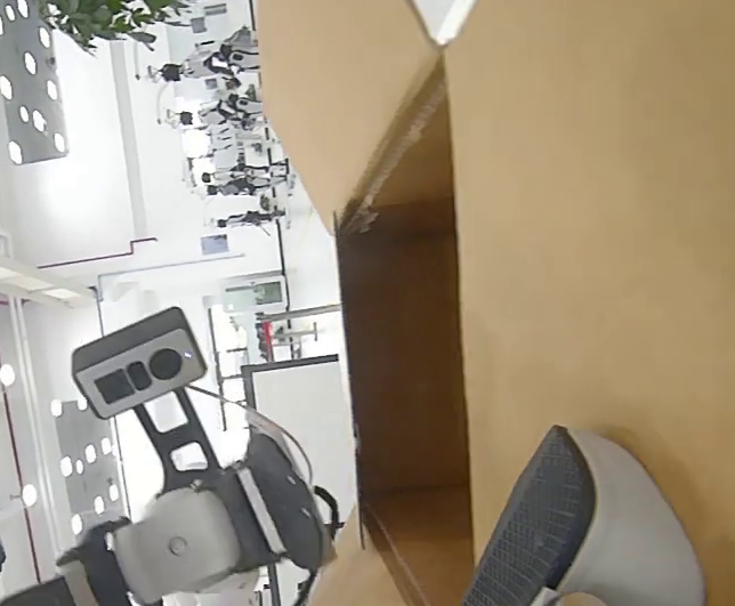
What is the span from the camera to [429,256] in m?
0.471

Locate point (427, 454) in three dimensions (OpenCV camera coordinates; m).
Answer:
(0.048, 0.131, 0.465)

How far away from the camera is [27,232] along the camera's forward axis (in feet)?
18.698

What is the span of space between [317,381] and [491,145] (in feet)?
3.204

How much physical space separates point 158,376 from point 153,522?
82 mm

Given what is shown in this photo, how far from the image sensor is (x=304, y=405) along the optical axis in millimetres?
1100

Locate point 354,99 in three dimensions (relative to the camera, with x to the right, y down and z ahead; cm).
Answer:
(-0.8, -9.3, 28.0)

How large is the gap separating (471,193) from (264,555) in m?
0.180

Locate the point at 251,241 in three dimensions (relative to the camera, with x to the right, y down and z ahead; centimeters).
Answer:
(-131.7, -63.5, 627.0)

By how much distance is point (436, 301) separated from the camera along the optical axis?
0.473 m

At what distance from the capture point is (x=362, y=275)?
448mm

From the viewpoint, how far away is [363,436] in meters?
0.451

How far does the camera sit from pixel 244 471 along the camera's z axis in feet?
0.794

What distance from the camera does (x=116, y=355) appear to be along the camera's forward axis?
276 millimetres

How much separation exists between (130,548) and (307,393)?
0.885 meters

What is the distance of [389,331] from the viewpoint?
0.459 m
